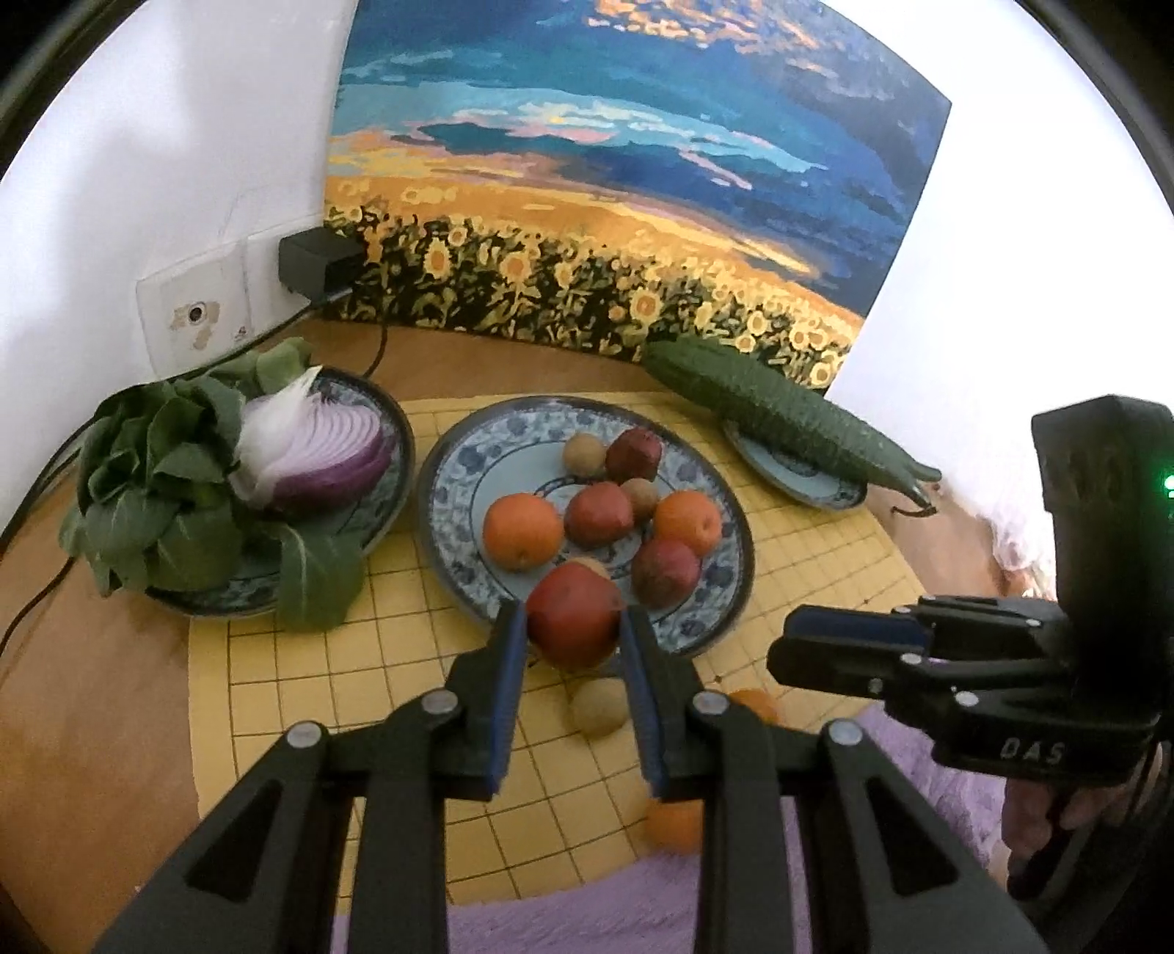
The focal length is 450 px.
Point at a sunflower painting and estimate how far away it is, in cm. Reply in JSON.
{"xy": [605, 177], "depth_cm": 26.9}
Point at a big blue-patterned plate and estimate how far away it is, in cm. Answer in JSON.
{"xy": [507, 448], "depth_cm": 25.6}
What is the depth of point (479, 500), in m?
0.226
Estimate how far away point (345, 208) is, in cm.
26.8
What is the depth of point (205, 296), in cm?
22.1
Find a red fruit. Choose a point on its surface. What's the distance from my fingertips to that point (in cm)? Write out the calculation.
Where the fingertips would meet: pixel (565, 614), depth ≈ 13.1 cm
Red fruit: pixel (572, 610), depth ≈ 12.2 cm
Ahead = object depth - fingertip depth = 12.2 - 13.1 = -0.9 cm
Right of the fingertips ≈ 0.2 cm
Down from the fingertips ≈ -0.3 cm
Total distance = sqrt(ahead^2 + right^2 + down^2) = sqrt((-0.9)^2 + 0.2^2 + (-0.3)^2) = 1.0 cm
